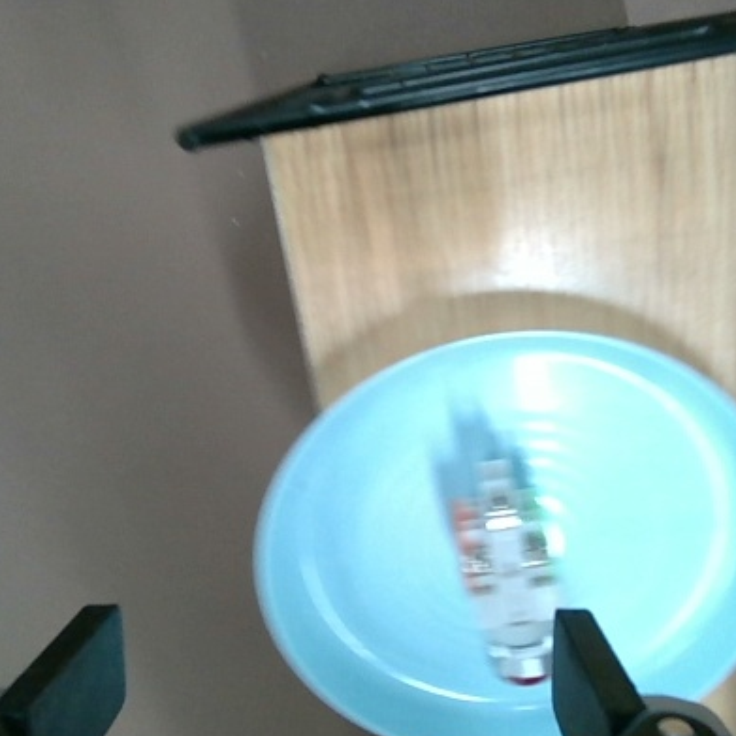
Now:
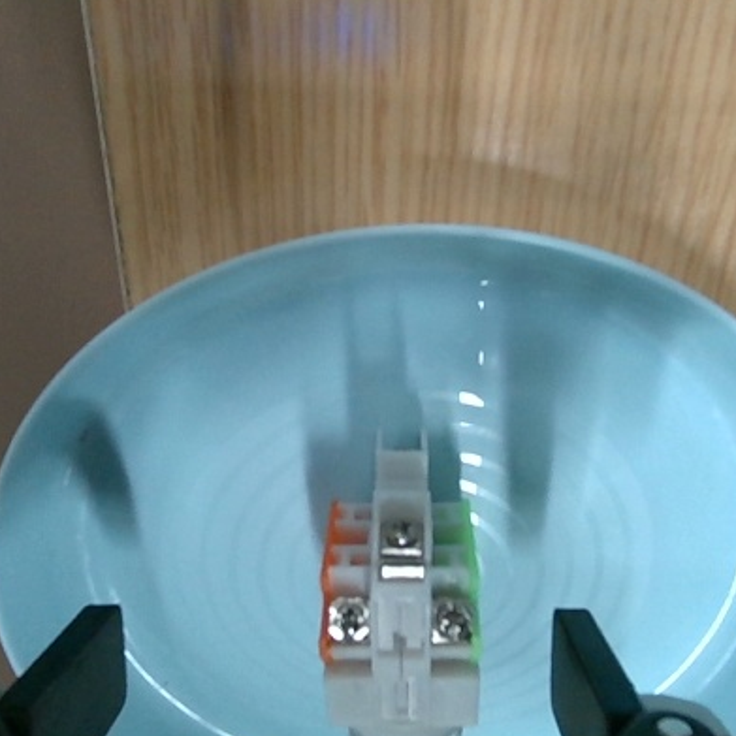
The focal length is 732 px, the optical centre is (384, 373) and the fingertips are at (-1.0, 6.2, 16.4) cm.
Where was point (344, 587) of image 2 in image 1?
[469, 543]
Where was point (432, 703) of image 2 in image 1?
[534, 605]
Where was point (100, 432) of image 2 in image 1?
[312, 483]
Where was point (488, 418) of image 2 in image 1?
[540, 436]
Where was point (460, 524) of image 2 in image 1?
[533, 499]
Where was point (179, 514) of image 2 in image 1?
[360, 526]
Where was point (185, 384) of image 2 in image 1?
[359, 445]
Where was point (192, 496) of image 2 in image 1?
[368, 512]
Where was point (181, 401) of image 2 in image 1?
[358, 456]
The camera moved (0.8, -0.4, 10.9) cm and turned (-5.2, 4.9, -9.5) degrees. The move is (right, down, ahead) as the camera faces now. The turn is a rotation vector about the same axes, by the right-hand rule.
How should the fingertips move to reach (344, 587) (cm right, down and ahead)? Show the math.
Match in image 1: (469, 543)
Lens distortion: small
Without the rotation = (469, 543) rotated by (5.2, -4.9, 9.5) degrees = (382, 480)
Disparity in y = 480 − 587 = -107 px
Pixels from centre = 480 − 373 = 107 px
Depth = (focal length × move down − pixels from centre × move ahead) ÷ disparity = (732 × (-0.4) − 107 × 10.9) ÷ (-107) = (-292.8 − 1166.3) ÷ (-107) = -1459.1 ÷ (-107) = 13.6 cm
Right of the camera = (x − centre x) × depth ÷ focal length = (344 − 384) × 13.6 ÷ 732 = -0.7 cm
Down from the camera = (y − centre y) × depth ÷ focal length = (587 − 373) × 13.6 ÷ 732 = 4.0 cm
From the fingertips = (right, down, depth) − fingertips = (-0.7, 4.0, 13.6) − (-1.0, 6.2, 16.4) = (0.3, -2.2, -2.8) cm
Between the fingers? no
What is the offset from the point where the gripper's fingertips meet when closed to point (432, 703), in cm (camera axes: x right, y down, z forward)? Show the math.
Match in image 1: (534, 605)
Lens distortion: small
Without the rotation = (534, 605) rotated by (5.2, -4.9, 9.5) degrees = (434, 547)
Disparity in y = 547 − 703 = -156 px
Pixels from centre = 547 − 373 = 174 px
Depth = (focal length × move down − pixels from centre × move ahead) ÷ disparity = (732 × (-0.4) − 174 × 10.9) ÷ (-156) = (-292.8 − 1896.6) ÷ (-156) = -2189.4 ÷ (-156) = 14.0 cm
Right of the camera = (x − centre x) × depth ÷ focal length = (432 − 384) × 14.0 ÷ 732 = 0.9 cm
Down from the camera = (y − centre y) × depth ÷ focal length = (703 − 373) × 14.0 ÷ 732 = 6.3 cm
From the fingertips = (right, down, depth) − fingertips = (0.9, 6.3, 14.0) − (-1.0, 6.2, 16.4) = (1.9, 0.1, -2.4) cm
Between the fingers? yes
